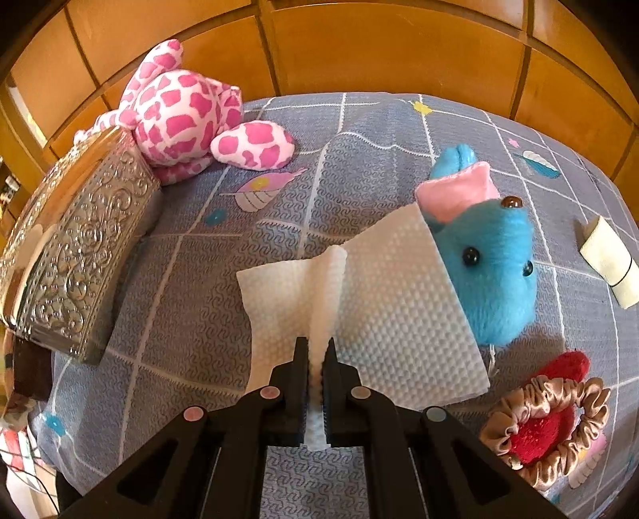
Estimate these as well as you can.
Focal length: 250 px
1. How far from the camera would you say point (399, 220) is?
approx. 4.2 inches
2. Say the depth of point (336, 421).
approx. 2.8 inches
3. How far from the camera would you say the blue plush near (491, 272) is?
approx. 3.2 inches
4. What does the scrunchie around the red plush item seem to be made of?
It seems to be made of shiny, satin-like fabric.
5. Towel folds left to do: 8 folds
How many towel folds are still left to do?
There are 8 folds left to do.
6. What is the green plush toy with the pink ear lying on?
The plush is blue; it's on a quilted cloth.
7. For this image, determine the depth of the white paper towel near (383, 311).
approx. 4.1 inches
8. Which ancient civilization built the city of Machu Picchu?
Machu Picchu was built by the Inca.
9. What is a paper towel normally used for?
It is normally used for wiping up spills and drying things.
